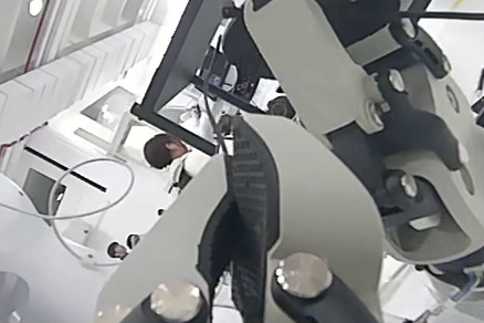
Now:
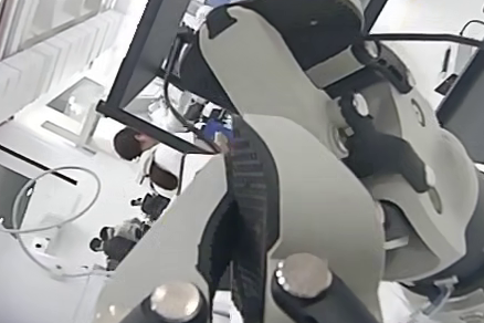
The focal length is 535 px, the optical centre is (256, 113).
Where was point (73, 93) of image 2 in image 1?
[106, 101]
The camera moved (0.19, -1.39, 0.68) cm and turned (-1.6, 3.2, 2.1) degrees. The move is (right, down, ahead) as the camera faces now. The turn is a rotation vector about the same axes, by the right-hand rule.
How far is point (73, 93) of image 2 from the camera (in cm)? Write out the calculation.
Match in image 1: (106, 101)
Lens distortion: small
Corrected for the turn = (106, 101) rotated by (1.6, -3.2, -2.1) degrees = (72, 92)
Parallax in x = 72 - 73 = -1 px, too small to triangulate
Estimated depth ≈ 506.4 cm
